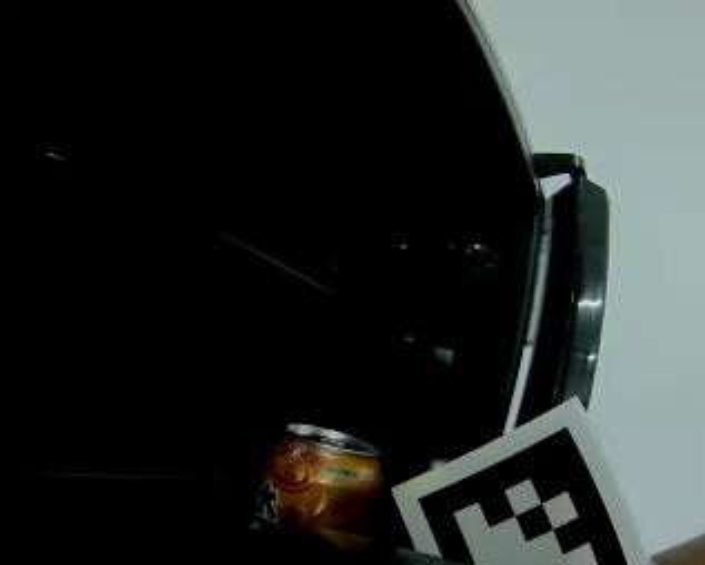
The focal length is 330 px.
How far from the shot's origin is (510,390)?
26.3 centimetres

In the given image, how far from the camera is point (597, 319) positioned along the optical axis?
0.27 metres

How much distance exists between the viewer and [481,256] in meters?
0.30

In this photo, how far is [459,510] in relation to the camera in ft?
0.28

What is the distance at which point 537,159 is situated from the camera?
1.035 ft

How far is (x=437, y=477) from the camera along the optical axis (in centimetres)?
9.3

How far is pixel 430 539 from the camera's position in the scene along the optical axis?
0.08 m

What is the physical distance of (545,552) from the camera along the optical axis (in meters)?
0.07

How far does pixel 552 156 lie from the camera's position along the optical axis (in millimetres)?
315
